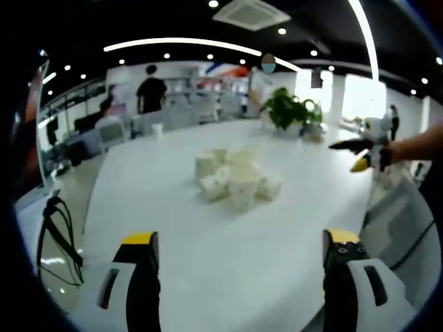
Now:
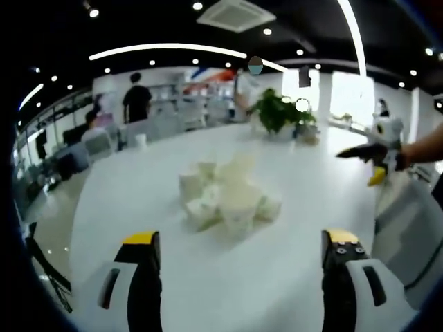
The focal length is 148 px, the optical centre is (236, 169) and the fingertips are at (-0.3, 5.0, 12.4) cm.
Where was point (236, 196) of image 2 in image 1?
[242, 174]
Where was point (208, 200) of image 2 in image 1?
[219, 177]
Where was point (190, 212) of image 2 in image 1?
[204, 187]
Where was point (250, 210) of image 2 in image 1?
[253, 184]
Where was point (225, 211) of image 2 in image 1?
[233, 185]
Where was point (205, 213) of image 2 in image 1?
[217, 188]
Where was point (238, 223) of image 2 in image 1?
[242, 194]
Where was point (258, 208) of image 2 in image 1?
[259, 187]
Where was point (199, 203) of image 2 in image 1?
[212, 180]
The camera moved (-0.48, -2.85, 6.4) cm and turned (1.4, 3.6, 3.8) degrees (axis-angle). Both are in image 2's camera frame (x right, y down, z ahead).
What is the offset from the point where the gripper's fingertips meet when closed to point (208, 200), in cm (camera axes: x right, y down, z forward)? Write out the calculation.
In image 1: (219, 177)
Lens distortion: small
Corrected for the turn = (219, 177) rotated by (-1.4, -3.6, -3.8) degrees = (210, 182)
Parallax in y = 182 − 200 = -18 px
Pixels from centre = 182 − 169 = 13 px
Depth = (focal length × move down − pixels from centre × move ahead) ÷ parallax = (148 × (-2.85) − 13 × 6.4) ÷ (-18) = (-421.8 − 83.2) ÷ (-18) = -505 ÷ (-18) = 28.1 cm
Right of the camera = (x − centre x) × depth ÷ focal length = (208 − 236) × 28.1 ÷ 148 = -5.3 cm
Down from the camera = (y − centre y) × depth ÷ focal length = (200 − 169) × 28.1 ÷ 148 = 5.9 cm
From the fingertips = (right, down, depth) − fingertips = (-5.3, 5.9, 28.1) − (-0.3, 5.0, 12.4) = (-5.0, 0.9, 15.7) cm
Between the fingers? no
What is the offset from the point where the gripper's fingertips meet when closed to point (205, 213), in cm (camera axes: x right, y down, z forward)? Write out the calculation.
In image 1: (217, 188)
Lens distortion: too large to triangulate
Estimated depth ≈ 27.3 cm
Right of the camera ≈ -5.9 cm
Down from the camera ≈ 8.4 cm
From the fingertips = (right, down, depth) − fingertips = (-5.9, 8.4, 27.3) − (-0.3, 5.0, 12.4) = (-5.6, 3.4, 14.9) cm
Between the fingers? no
